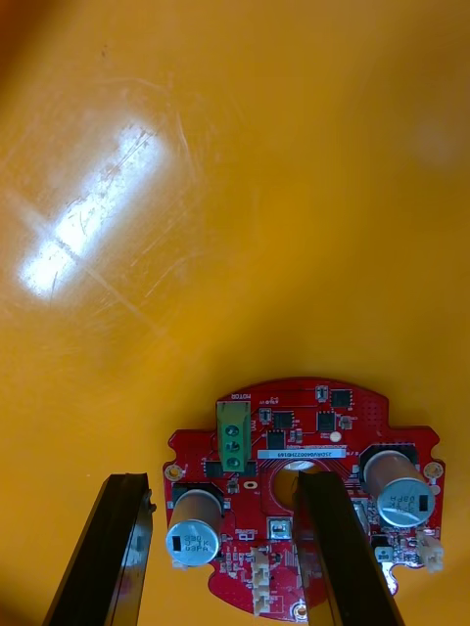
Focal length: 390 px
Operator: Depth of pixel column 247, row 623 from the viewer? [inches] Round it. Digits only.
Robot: 6
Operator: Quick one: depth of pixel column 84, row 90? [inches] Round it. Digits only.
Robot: 4
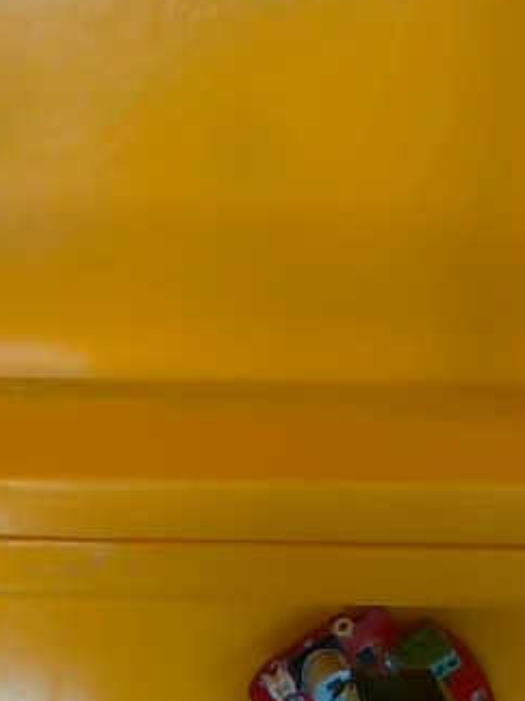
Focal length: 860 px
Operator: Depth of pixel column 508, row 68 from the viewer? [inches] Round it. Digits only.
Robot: 10
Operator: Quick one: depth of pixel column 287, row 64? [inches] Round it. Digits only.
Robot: 10
